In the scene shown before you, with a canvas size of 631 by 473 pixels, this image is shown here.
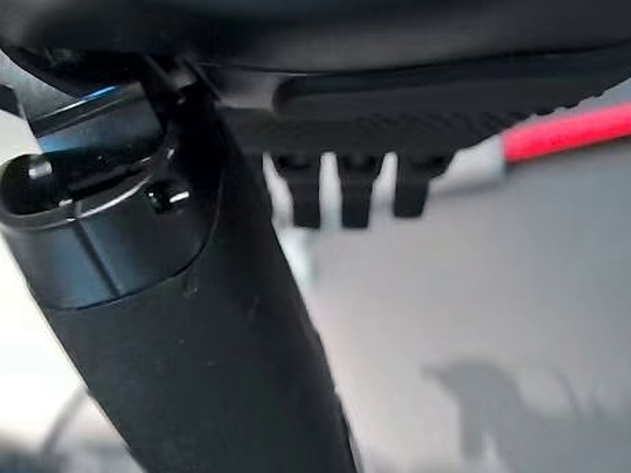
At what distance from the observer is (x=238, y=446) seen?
7.7 centimetres

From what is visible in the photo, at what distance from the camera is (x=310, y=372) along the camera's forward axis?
82mm

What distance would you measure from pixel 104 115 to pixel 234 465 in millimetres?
67

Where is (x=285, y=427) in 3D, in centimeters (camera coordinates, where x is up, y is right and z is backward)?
(-3.8, -0.6, -7.8)

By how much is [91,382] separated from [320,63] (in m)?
0.06

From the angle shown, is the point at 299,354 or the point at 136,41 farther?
the point at 299,354

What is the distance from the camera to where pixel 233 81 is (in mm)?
62

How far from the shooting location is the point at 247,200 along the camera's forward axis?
0.07 metres

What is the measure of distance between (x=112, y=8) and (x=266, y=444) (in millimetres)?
74

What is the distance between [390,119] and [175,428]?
0.07 meters

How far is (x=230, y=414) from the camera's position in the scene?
74 millimetres

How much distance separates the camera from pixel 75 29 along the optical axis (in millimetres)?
51

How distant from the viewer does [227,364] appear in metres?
0.07

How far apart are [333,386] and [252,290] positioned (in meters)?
0.04

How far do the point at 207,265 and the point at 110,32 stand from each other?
3.2 centimetres

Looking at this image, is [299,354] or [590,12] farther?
[299,354]

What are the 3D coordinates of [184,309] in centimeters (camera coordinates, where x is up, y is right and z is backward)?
(-1.2, -2.1, -6.4)

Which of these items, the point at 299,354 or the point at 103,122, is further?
the point at 299,354

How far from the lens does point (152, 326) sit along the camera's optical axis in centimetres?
6.3

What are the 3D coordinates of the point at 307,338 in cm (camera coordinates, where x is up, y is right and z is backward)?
(-2.1, -0.2, -8.3)

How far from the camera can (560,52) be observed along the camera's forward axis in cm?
5.7
